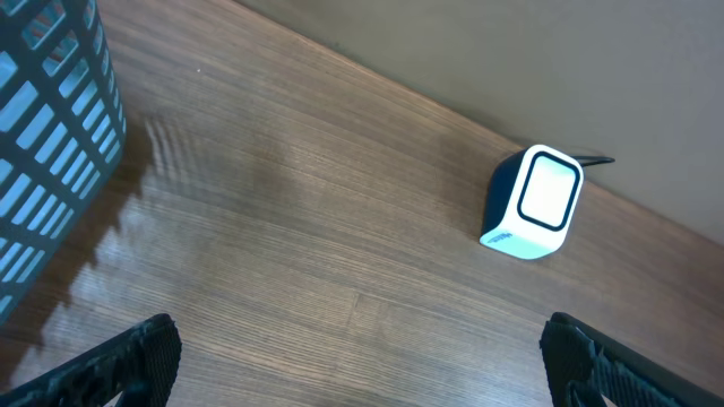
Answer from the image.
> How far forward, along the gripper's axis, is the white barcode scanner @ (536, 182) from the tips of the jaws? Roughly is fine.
32 centimetres
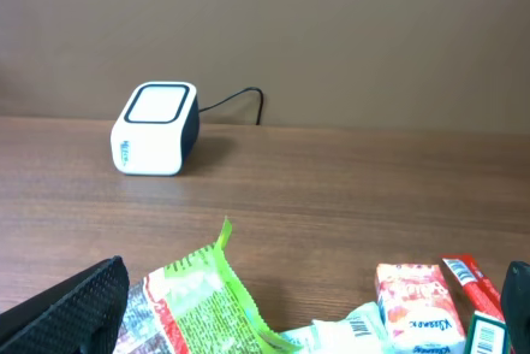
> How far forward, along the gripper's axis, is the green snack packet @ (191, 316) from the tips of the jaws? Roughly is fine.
10 centimetres
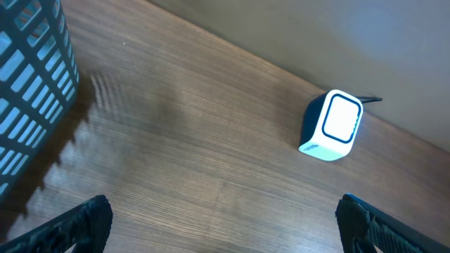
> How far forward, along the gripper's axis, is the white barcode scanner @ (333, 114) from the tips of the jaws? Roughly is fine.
32 centimetres
